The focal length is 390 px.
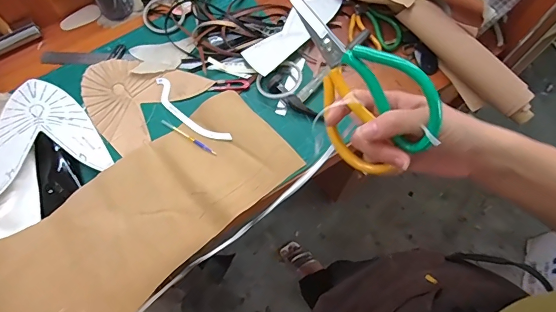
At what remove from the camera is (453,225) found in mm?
1348

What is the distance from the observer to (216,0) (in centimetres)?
83.3

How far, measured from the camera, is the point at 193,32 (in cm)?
77.8

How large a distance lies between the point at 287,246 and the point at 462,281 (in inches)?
36.44

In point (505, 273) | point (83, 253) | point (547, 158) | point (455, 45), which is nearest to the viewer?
point (547, 158)

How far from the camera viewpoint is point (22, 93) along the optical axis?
69.8 centimetres

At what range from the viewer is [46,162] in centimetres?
68.7

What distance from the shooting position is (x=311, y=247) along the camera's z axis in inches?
54.55

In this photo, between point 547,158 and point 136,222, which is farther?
point 136,222

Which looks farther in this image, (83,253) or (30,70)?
(30,70)

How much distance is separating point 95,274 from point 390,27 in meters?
0.707

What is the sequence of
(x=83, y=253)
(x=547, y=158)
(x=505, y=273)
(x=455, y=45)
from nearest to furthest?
1. (x=547, y=158)
2. (x=83, y=253)
3. (x=455, y=45)
4. (x=505, y=273)

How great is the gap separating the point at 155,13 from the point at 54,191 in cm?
40.9

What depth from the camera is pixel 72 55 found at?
777 millimetres

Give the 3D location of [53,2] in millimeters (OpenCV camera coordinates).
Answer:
(-452, -309, 770)

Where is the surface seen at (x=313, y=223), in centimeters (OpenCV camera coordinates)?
(12.3, 23.8, 139.7)

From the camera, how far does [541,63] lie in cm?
155.1

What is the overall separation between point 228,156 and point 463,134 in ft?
1.482

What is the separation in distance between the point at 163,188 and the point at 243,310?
749 millimetres

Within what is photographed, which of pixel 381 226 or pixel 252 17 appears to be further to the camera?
pixel 381 226

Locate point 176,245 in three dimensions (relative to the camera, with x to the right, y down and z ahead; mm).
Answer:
(-169, 149, 655)

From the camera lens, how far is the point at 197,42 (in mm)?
772

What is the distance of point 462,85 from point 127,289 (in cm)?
69.9
